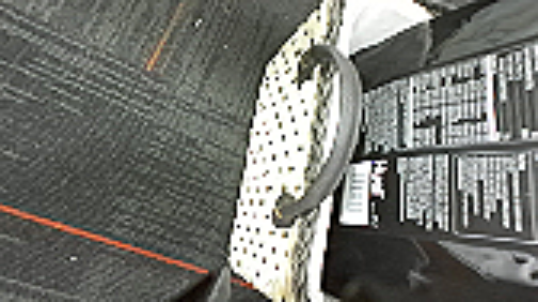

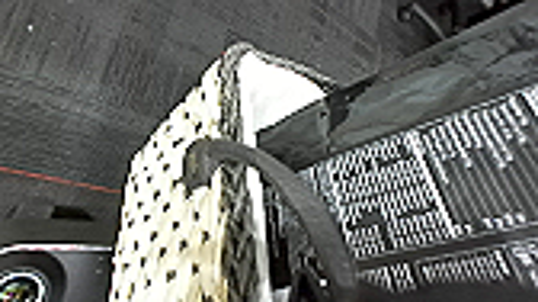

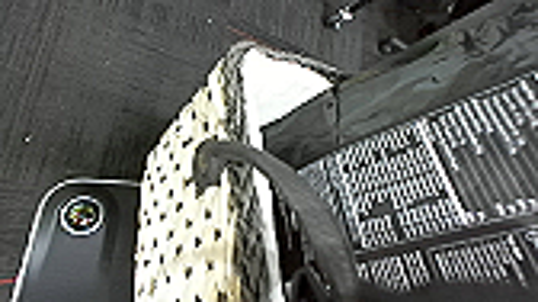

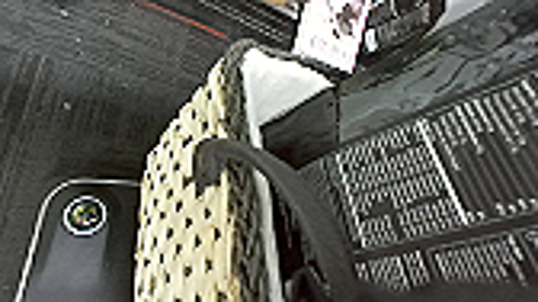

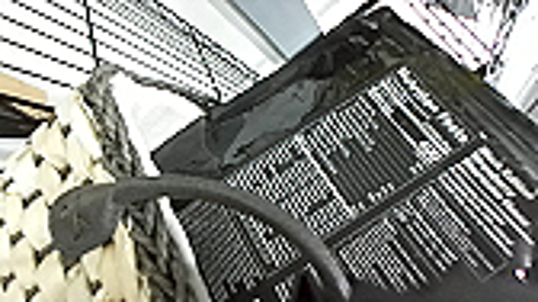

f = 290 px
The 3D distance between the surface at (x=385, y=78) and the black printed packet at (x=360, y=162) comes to 66 mm.
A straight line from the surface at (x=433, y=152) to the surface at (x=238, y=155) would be 130 mm long.
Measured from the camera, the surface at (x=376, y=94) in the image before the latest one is 214 mm away.
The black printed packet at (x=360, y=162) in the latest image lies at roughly 189 mm from the camera.
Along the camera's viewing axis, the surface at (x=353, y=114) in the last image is 201 mm out.
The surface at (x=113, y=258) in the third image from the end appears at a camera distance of 418 mm.
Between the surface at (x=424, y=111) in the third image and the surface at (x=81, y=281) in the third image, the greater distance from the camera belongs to the surface at (x=81, y=281) in the third image.
